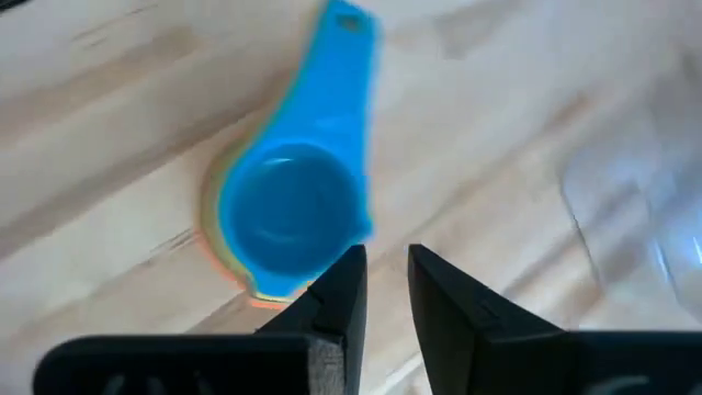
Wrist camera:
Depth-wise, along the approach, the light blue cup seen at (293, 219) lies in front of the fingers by 5.4 cm.
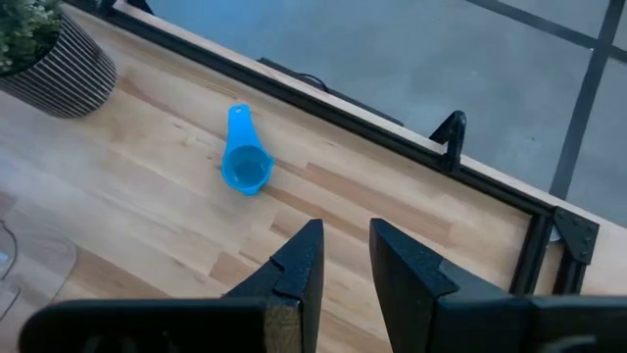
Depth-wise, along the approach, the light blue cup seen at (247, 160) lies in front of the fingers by 33.0 cm.
